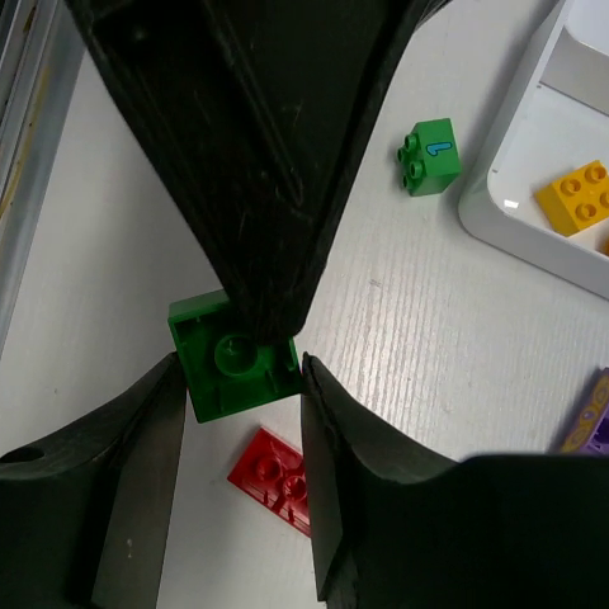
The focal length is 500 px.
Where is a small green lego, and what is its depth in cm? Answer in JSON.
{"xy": [428, 156], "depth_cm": 26.6}
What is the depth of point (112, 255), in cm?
29.1
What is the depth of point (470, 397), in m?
0.28
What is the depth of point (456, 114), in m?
0.30
